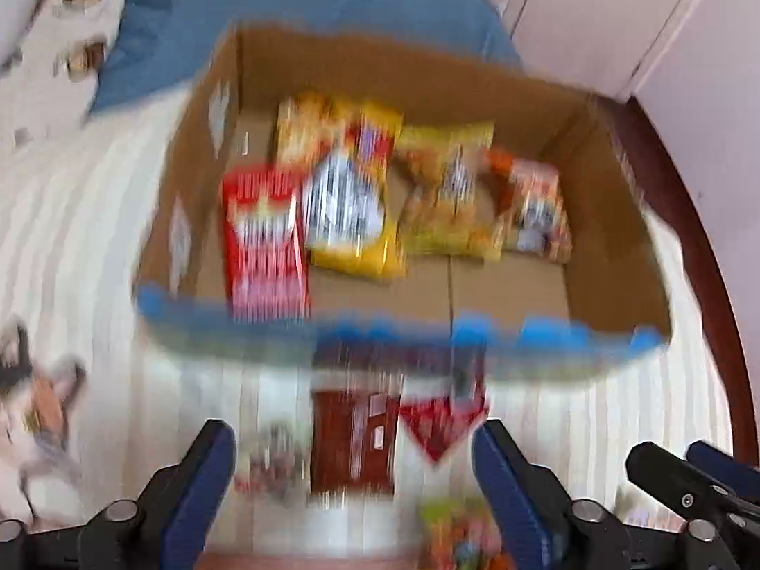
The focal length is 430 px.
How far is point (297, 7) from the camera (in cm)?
102.8
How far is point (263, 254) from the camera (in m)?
0.29
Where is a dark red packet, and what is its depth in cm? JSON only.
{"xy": [353, 445], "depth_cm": 28.6}
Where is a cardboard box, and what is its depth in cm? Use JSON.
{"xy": [613, 230], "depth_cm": 30.3}
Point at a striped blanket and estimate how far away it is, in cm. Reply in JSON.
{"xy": [23, 258], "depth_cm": 28.5}
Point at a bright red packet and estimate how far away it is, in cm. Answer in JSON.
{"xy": [439, 424], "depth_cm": 29.9}
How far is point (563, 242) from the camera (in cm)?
34.5
